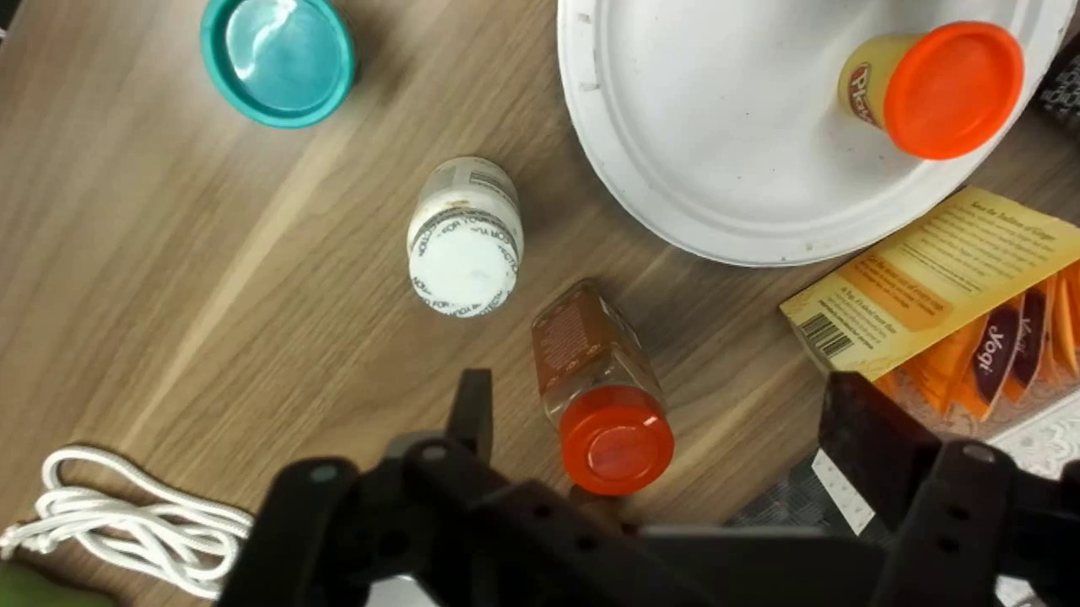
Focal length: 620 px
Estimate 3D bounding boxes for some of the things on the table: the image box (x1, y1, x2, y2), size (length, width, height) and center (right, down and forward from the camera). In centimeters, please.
- white pill bottle: [407, 157, 524, 318], [4.4, 4.1, 8.4], [-3.0, -3.5, 26.0] cm

